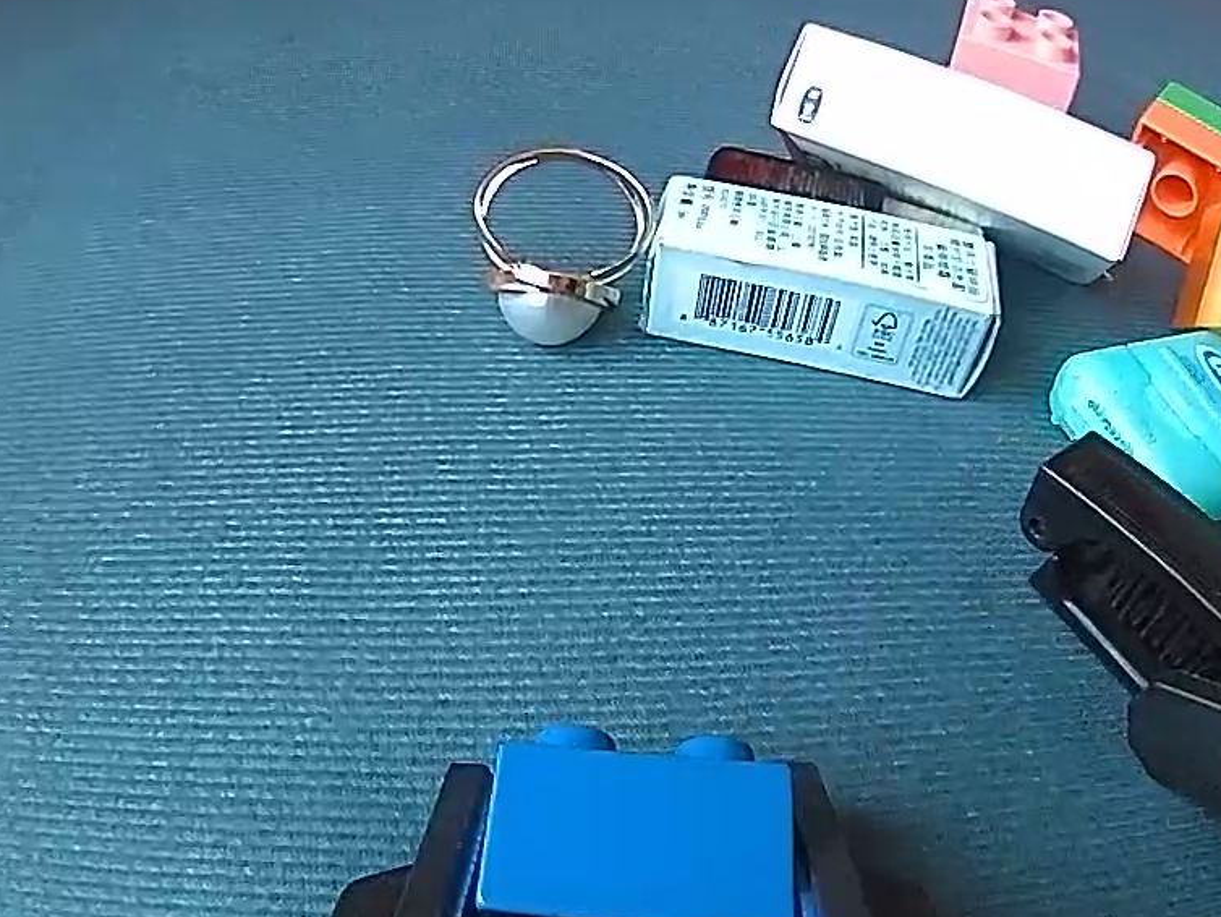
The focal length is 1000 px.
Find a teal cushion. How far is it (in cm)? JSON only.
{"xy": [39, 572], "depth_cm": 14.8}
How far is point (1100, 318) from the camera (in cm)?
20.6
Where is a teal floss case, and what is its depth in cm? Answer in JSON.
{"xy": [1182, 404], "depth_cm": 16.6}
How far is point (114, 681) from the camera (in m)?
0.137
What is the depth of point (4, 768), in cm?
12.6
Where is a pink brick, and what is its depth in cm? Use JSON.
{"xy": [1029, 52], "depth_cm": 20.8}
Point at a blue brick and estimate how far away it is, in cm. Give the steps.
Position in the image: (633, 872)
Opposite edges: (481, 853), (794, 878)
Span in the image = sqrt((794 - 481)^2 + (878 - 853)^2) = 314 px
Actual span ≈ 3.1 cm
Depth = focal length * actual span / span in the image = 1000 * 3.1 / 314 = 9.9 cm
